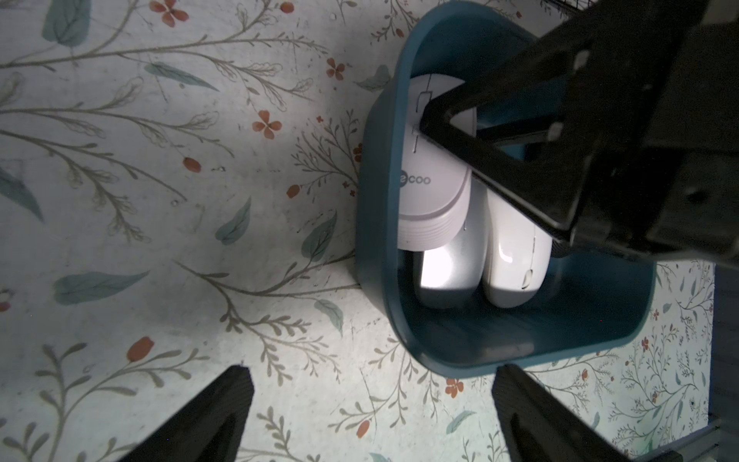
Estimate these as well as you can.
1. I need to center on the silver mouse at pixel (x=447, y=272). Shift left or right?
Right
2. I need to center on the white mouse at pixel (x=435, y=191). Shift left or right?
Right
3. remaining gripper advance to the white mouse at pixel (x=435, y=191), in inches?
2.4 in
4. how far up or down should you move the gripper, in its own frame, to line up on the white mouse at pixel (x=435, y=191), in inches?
Up: 1.8 in
